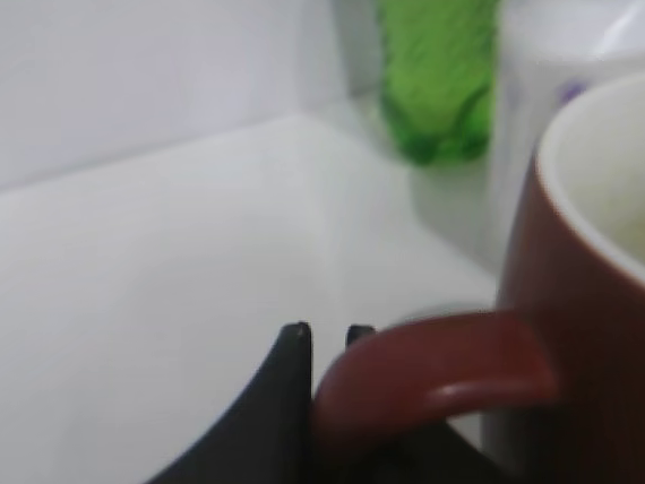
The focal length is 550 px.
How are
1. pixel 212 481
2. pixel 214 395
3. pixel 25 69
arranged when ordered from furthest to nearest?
pixel 25 69, pixel 214 395, pixel 212 481

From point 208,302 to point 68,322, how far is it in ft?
0.206

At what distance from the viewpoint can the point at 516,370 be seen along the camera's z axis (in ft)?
0.237

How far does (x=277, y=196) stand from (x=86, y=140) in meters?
0.122

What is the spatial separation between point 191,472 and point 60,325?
0.659ft

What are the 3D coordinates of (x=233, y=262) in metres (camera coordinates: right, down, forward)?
(-0.040, 0.009, 0.253)

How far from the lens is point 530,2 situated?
0.164 meters

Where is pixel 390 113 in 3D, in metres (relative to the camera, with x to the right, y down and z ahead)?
(0.034, -0.064, 0.276)

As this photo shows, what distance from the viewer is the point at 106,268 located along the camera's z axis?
0.870 feet

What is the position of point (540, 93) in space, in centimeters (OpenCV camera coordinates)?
(6.3, -4.3, 16.1)

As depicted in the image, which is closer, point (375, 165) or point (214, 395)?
point (214, 395)

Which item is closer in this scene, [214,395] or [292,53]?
[214,395]

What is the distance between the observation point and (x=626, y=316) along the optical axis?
65mm

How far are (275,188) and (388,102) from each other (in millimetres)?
72

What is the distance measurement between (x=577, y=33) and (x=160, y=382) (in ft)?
0.596

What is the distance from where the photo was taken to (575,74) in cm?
15.3

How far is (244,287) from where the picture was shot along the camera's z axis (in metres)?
0.241

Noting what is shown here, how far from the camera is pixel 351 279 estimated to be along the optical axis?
0.767 feet

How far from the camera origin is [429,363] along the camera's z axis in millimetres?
71

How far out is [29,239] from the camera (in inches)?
11.49

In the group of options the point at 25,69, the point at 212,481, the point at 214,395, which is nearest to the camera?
the point at 212,481

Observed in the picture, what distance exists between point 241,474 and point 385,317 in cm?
15.3

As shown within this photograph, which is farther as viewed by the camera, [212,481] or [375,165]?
[375,165]
